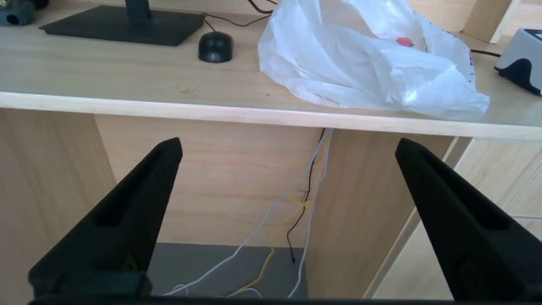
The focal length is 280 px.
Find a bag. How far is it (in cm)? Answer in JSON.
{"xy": [372, 55], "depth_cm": 24.3}
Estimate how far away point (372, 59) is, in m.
0.246
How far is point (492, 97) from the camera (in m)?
0.365
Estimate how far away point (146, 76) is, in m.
0.354
